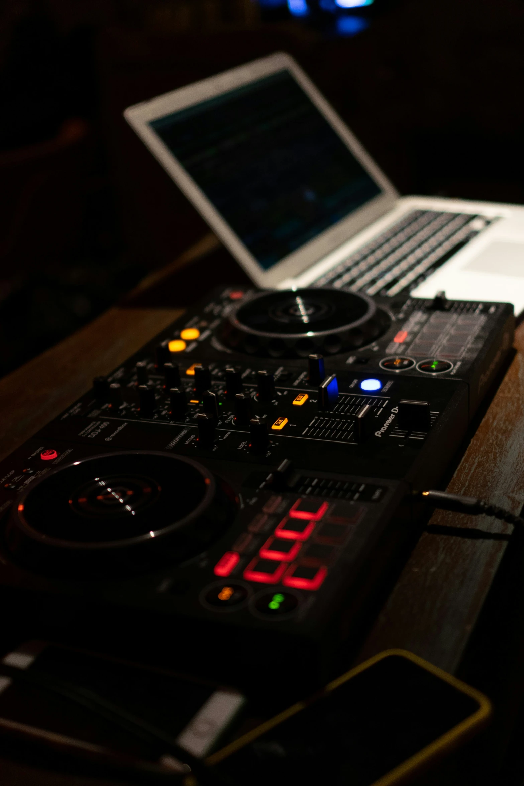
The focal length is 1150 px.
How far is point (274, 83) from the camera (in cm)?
113.9
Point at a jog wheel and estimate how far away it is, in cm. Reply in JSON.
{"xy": [118, 515], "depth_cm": 68.3}
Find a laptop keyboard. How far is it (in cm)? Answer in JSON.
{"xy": [405, 252], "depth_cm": 103.6}
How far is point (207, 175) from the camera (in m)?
1.022
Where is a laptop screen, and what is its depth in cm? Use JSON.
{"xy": [268, 164], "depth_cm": 108.1}
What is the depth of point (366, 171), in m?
1.171
